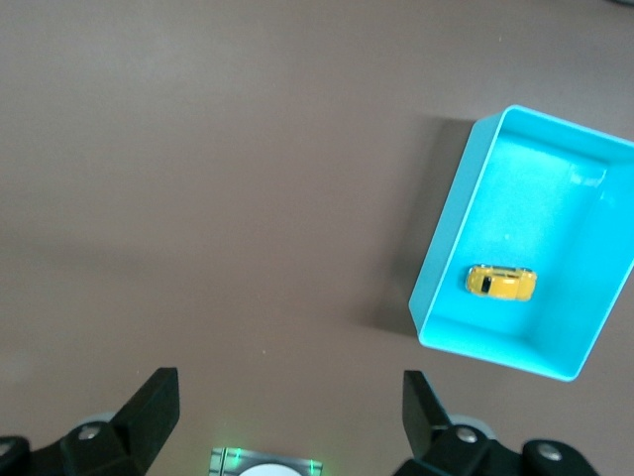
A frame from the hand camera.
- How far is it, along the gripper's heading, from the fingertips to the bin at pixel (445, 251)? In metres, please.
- about 0.324 m
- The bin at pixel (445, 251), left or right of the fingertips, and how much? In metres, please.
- 0.174 m right
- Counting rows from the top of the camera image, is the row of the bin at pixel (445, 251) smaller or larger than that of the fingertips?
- smaller
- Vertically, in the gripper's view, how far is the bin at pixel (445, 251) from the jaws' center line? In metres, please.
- 0.007 m up
